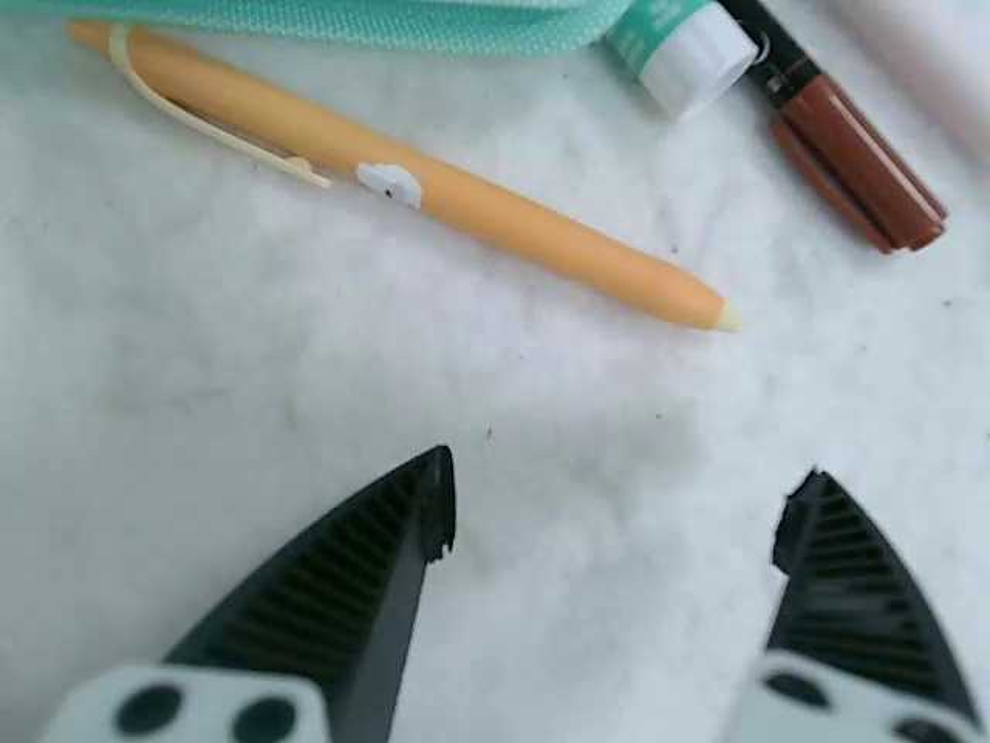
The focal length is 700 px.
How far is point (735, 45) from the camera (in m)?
0.132
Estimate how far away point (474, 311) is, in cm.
14.2
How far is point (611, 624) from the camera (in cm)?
13.6
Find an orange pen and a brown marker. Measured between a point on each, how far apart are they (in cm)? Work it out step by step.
Orange pen: pixel (418, 195), depth ~ 13.8 cm
Brown marker: pixel (851, 154), depth ~ 14.0 cm
Offset in the image plane ~ 8.7 cm
Depth offset = 14.0 - 13.8 = 0.2 cm
Straight-line distance = sqrt(offset in the image plane**2 + depth offset**2) = sqrt(8.7**2 + 0.2**2) = 8.7 cm
